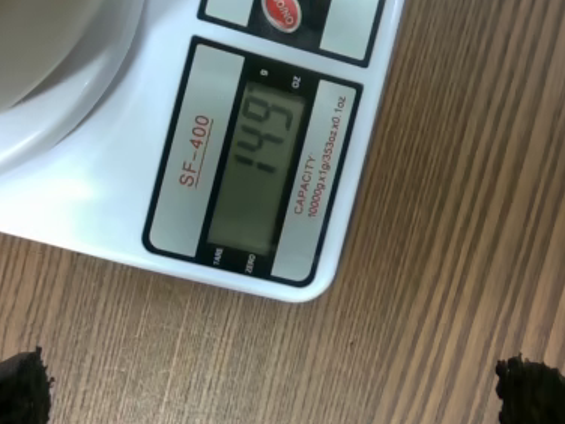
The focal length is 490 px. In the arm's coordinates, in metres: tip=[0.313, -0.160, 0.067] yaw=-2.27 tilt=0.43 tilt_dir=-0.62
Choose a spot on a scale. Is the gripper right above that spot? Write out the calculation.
Scale: pixel (220, 78)
Going straight down, the gripper lands at: (290, 309)
Error right in the picture ~ -0.023 m
Error up in the picture ~ 0.072 m
Picture right, in the arm's axes = (cos(yaw), sin(yaw)) = (cos(-2.27), sin(-2.27)) = (-0.644, -0.765)
Picture up, in the arm's axes = (-sin(yaw), cos(yaw)) = (0.765, -0.644)
Move = error right * picture right + error up * picture up = -0.023 * (-0.644, -0.765) + 0.072 * (0.765, -0.644) = (0.070, -0.029) m
Goal = tip + move = (0.313, -0.160) + (0.070, -0.029) = (0.383, -0.189) m
Length of the move = sqrt(0.070**2 + (-0.029)**2) = 0.076 m
Lined up (within 0.02 m)? 0.076 >= 0.02, so no
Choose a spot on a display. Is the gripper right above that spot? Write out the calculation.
Display: pixel (271, 109)
Going straight down, the gripper lands at: (290, 309)
Error right in the picture ~ -0.007 m
Error up in the picture ~ 0.063 m
Picture right, in the arm's axes = (cos(yaw), sin(yaw)) = (cos(-2.27), sin(-2.27)) = (-0.644, -0.765)
Picture up, in the arm's axes = (-sin(yaw), cos(yaw)) = (0.765, -0.644)
Move = error right * picture right + error up * picture up = -0.007 * (-0.644, -0.765) + 0.063 * (0.765, -0.644) = (0.053, -0.035) m
Goal = tip + move = (0.313, -0.160) + (0.053, -0.035) = (0.366, -0.195) m
Length of the move = sqrt(0.053**2 + (-0.035)**2) = 0.064 m
Lined up (within 0.02 m)? 0.064 >= 0.02, so no
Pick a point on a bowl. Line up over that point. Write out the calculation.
Bowl: pixel (3, 38)
Going straight down, the gripper lands at: (290, 309)
Error right in the picture ~ -0.046 m
Error up in the picture ~ 0.062 m
Picture right, in the arm's axes = (cos(yaw), sin(yaw)) = (cos(-2.27), sin(-2.27)) = (-0.644, -0.765)
Picture up, in the arm's axes = (-sin(yaw), cos(yaw)) = (0.765, -0.644)
Move = error right * picture right + error up * picture up = -0.046 * (-0.644, -0.765) + 0.062 * (0.765, -0.644) = (0.077, -0.005) m
Goal = tip + move = (0.313, -0.160) + (0.077, -0.005) = (0.390, -0.165) m
Length of the move = sqrt(0.077**2 + (-0.005)**2) = 0.077 m
Lined up before the move (within 0.02 m)? 0.077 >= 0.02, so no
